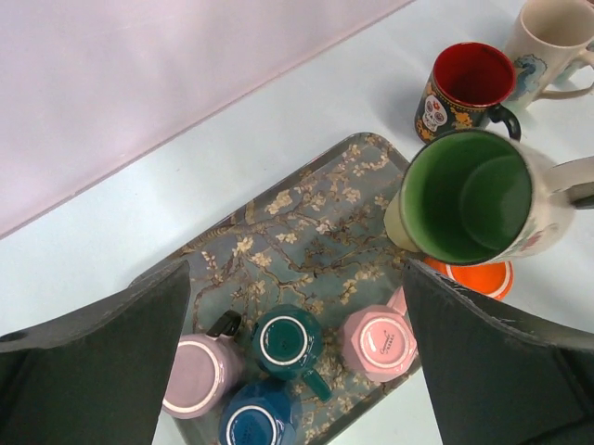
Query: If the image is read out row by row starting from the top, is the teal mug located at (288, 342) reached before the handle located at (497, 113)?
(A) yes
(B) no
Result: (B)
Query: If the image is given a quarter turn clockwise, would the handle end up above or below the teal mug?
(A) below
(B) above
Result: (A)
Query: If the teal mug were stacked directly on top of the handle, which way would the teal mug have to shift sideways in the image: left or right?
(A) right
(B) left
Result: (A)
